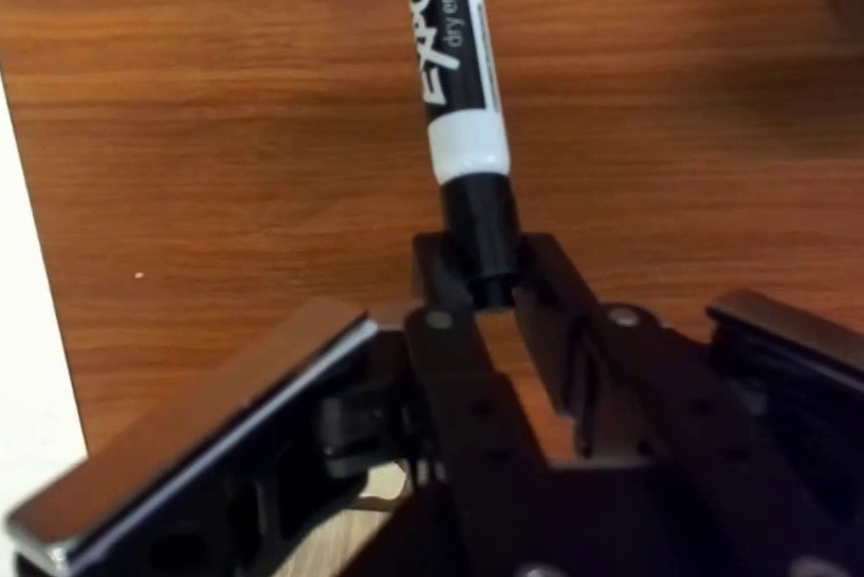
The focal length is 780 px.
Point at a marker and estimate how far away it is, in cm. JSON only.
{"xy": [466, 128], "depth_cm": 16.2}
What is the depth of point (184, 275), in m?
0.269
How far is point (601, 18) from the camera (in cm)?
22.3
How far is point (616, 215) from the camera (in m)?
0.245
